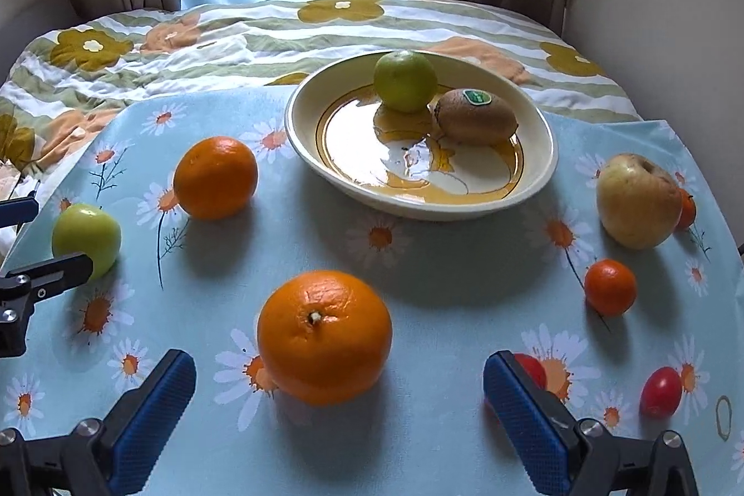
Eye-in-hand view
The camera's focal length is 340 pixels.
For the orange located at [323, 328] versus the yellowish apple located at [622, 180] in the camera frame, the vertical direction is down.
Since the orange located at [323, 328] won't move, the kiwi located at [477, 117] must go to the left in the image to meet it.
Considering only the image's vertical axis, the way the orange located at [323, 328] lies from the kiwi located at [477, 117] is down.
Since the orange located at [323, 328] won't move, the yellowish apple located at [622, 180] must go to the left in the image to meet it.
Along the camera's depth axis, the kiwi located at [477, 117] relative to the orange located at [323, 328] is farther.
